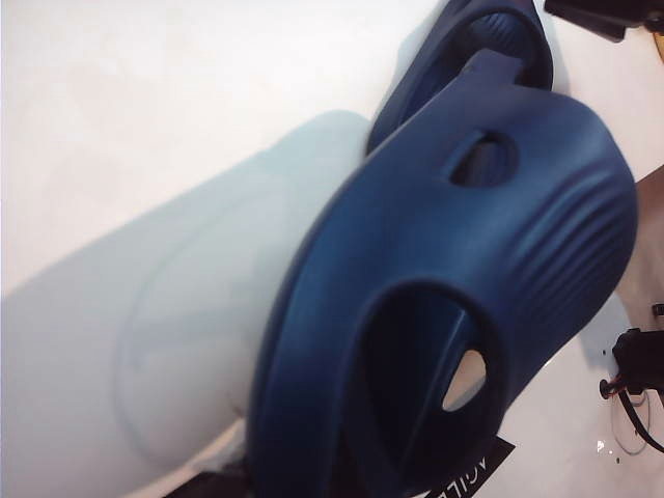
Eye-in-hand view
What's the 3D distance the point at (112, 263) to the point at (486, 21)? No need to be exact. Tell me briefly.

Looks like 0.36 metres.

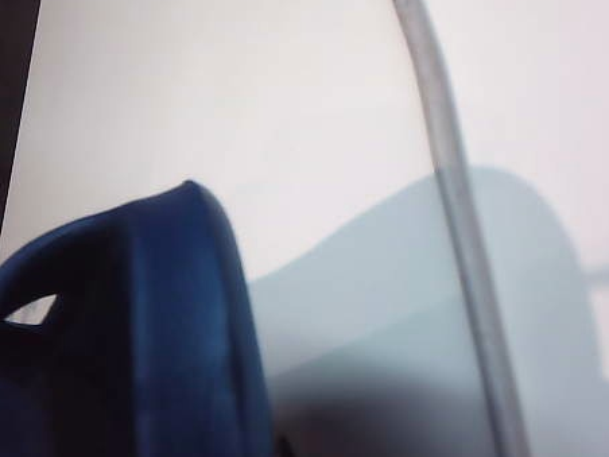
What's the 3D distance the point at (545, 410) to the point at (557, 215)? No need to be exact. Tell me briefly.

Looks like 0.05 metres.

